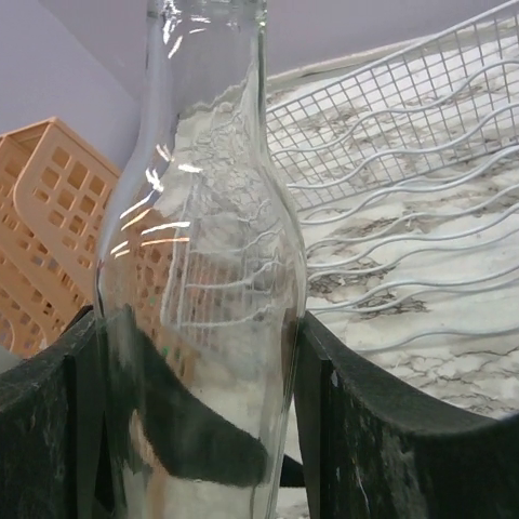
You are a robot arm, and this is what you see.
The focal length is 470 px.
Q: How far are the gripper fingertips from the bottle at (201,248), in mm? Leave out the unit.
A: 38
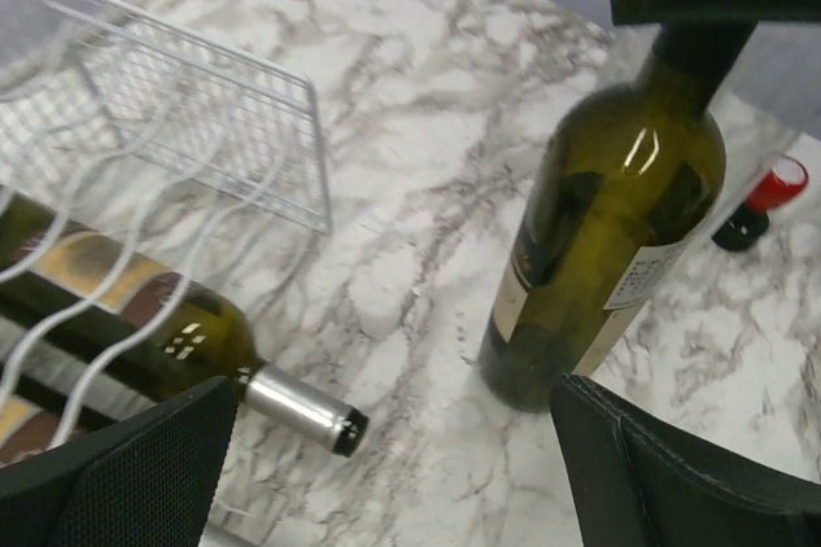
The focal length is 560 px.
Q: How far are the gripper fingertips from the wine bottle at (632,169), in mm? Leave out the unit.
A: 129
